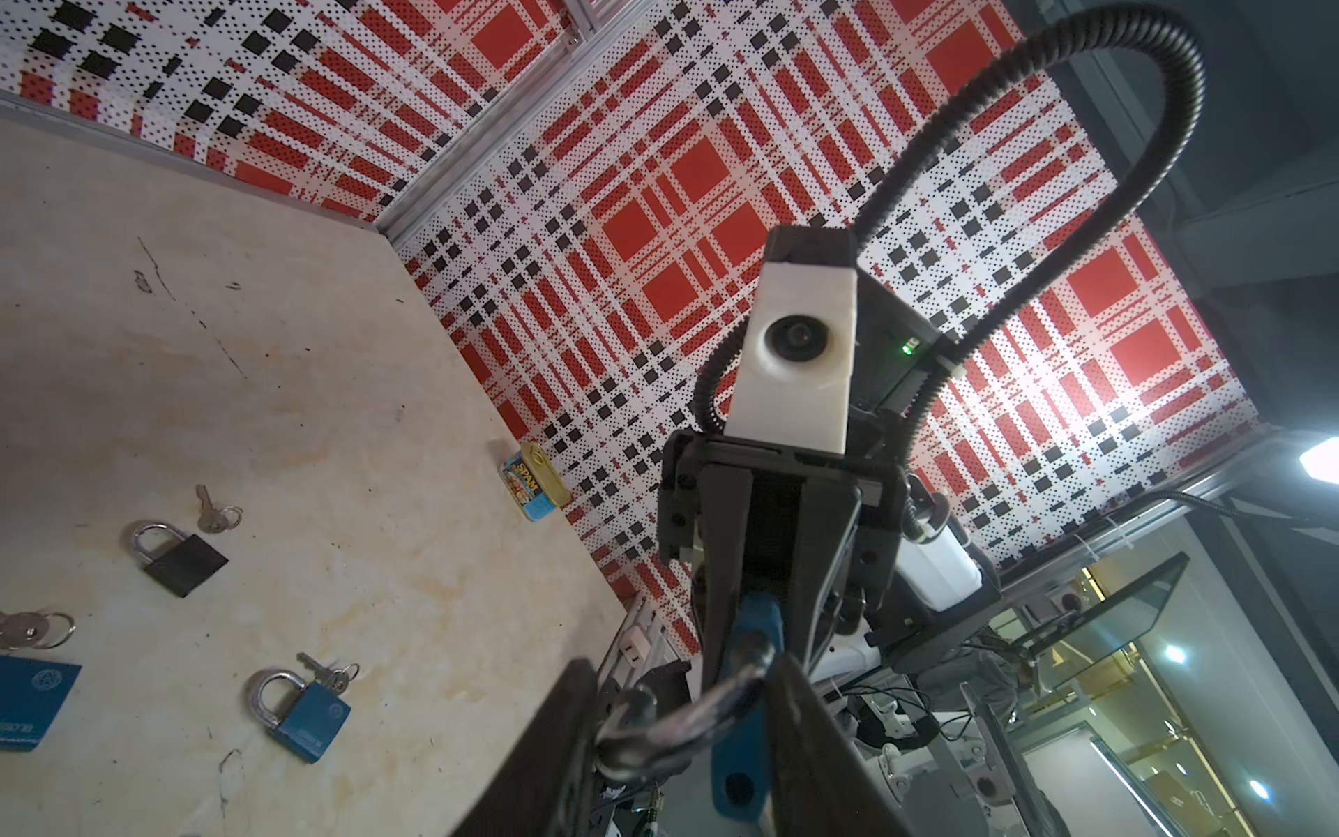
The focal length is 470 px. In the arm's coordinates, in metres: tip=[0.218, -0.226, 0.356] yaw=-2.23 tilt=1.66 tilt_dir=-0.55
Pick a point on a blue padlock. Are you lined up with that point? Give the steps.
Blue padlock: at (309, 725)
Going straight down, the gripper lands at: (661, 696)
Gap right in the picture ≈ 0.014 m, after correcting for the viewing angle (in raw pixels, the point is left of the landing spot)
Gap up in the picture ≈ 0.174 m, after correcting for the viewing angle (in raw pixels, the point is below the landing spot)
Picture right, in the arm's axes = (cos(yaw), sin(yaw)) = (cos(-2.23), sin(-2.23)) = (-0.612, -0.790)
Picture up, in the arm's axes = (-sin(yaw), cos(yaw)) = (0.790, -0.612)
Move = gap right × picture right + gap up × picture up = 0.014 × (-0.612, -0.790) + 0.174 × (0.790, -0.612) = (0.129, -0.118) m
Target = tip + move = (0.218, -0.226) + (0.129, -0.118) = (0.347, -0.344) m
Distance to move = √(0.129² + (-0.118)²) = 0.175 m
Lined up (within 0.02 m)? 0.175 ≥ 0.02, so no
